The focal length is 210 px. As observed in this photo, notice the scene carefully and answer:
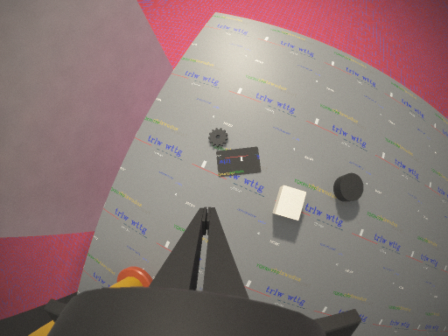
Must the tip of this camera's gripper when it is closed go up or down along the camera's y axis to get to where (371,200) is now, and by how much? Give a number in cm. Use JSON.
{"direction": "down", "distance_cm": 4.0}

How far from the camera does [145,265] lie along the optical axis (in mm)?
402

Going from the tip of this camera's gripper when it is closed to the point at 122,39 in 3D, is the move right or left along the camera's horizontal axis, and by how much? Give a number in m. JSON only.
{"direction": "left", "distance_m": 0.359}

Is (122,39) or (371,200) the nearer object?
(371,200)

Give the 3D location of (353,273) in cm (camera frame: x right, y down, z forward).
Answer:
(27.8, 22.5, 35.3)

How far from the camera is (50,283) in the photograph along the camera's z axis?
1088mm

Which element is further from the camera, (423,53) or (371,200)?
(423,53)

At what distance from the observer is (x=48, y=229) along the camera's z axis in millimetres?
593

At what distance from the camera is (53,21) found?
332mm

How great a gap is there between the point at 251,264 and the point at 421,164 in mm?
491

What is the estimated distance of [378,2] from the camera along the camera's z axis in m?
1.27

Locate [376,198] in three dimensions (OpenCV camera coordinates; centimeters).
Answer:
(33.5, 6.8, 37.6)

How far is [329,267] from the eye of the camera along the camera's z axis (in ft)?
1.19

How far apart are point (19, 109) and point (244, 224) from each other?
25.48 inches

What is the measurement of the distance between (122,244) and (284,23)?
5.431 feet

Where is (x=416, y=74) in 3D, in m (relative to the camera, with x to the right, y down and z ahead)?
(1.571, -0.770, 1.094)

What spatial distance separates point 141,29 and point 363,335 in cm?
120.5

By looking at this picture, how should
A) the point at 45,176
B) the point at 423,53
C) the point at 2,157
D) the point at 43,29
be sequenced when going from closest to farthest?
the point at 43,29 → the point at 2,157 → the point at 45,176 → the point at 423,53

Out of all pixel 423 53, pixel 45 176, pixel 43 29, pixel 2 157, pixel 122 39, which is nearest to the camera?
pixel 43 29

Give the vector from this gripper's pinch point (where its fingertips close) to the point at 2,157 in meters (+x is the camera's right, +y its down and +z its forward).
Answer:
(-0.595, -0.061, 0.211)

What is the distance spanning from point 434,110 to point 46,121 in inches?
45.99

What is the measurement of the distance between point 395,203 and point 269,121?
351 mm

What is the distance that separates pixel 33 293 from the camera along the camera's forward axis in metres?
1.08

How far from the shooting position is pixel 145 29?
2.238 feet

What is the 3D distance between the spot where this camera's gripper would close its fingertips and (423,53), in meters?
2.38

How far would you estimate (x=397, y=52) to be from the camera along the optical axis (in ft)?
3.75

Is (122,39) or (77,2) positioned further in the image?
(122,39)
